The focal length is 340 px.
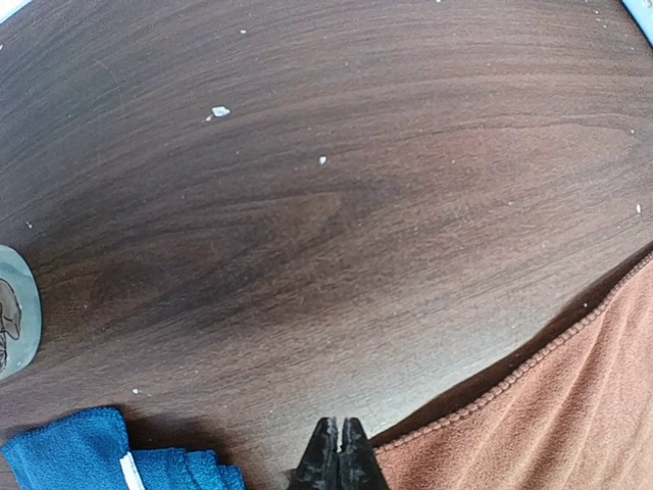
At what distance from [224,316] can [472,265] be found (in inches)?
4.54

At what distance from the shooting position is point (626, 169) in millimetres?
159

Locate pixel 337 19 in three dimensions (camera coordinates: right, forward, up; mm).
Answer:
(1, 150, 122)

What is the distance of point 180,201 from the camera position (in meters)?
0.14

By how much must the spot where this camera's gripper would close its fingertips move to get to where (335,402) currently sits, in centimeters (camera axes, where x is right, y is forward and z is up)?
(-0.1, 5.4, -1.4)

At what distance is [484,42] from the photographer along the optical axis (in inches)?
6.08

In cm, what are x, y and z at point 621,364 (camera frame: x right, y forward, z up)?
(18.0, 15.6, -6.9)

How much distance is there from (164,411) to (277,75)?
17.3 centimetres

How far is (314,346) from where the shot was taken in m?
0.15

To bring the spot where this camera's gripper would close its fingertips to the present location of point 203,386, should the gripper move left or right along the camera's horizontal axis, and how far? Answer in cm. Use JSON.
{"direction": "left", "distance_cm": 6.2}

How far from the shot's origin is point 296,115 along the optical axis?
148 mm

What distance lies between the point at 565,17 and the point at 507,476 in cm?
29.2

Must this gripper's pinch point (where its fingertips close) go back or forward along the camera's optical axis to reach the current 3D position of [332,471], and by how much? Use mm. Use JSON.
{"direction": "back", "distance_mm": 24}

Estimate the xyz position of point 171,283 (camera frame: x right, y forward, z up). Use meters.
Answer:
(-0.074, 0.144, -0.013)

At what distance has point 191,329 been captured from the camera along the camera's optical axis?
0.14m

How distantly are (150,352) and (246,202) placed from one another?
8.5 centimetres

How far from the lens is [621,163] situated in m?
0.16

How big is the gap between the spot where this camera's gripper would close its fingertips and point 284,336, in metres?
0.06

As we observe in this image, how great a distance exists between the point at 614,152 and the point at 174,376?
10.93 inches

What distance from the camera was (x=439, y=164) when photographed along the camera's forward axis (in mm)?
151

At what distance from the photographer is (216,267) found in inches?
5.73

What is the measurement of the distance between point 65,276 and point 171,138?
0.09 meters
